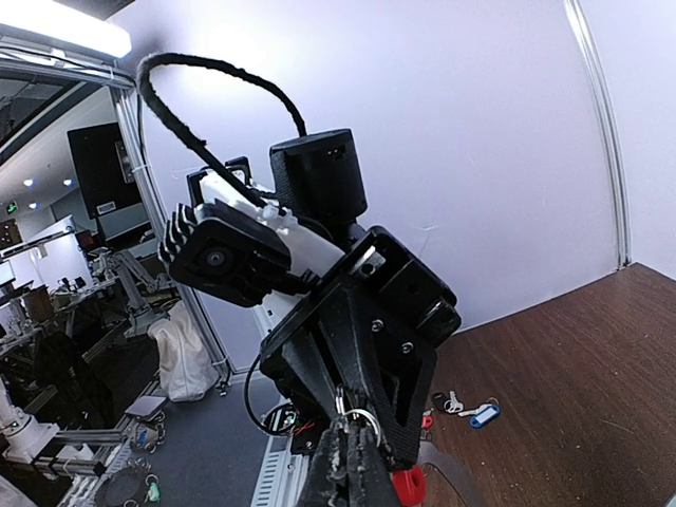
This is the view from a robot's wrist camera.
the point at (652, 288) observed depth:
53.7 centimeters
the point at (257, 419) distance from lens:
60.3 centimeters
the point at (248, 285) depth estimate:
15.7 centimeters
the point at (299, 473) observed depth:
45.6 centimeters
